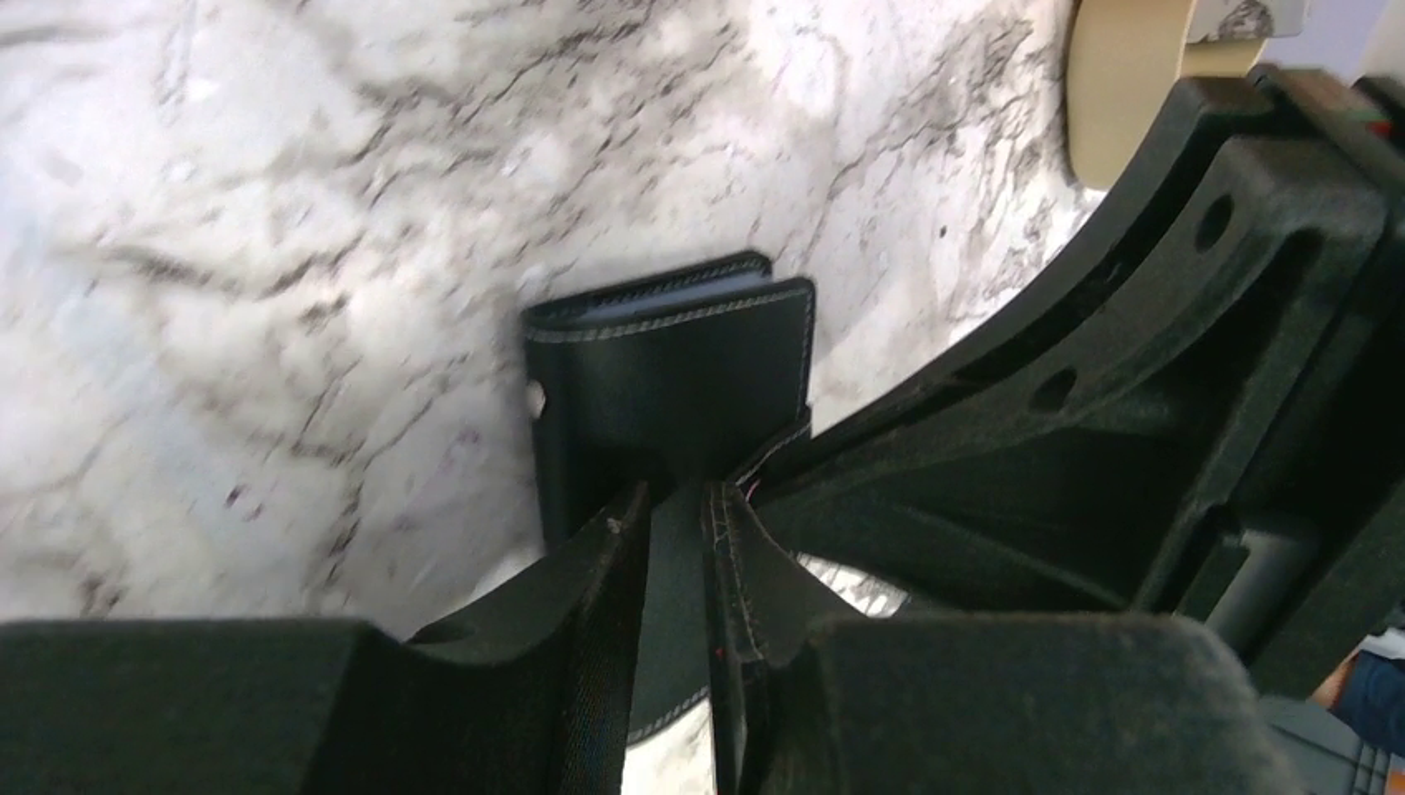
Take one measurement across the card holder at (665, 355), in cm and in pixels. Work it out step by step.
Actual size ≈ 10.3 cm
Edges: (664, 273), (705, 690)
Size in the image = √((705 - 664)² + (690 - 273)²) = 419 px
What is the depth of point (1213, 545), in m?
0.108
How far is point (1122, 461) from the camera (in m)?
0.120
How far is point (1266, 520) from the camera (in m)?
0.105
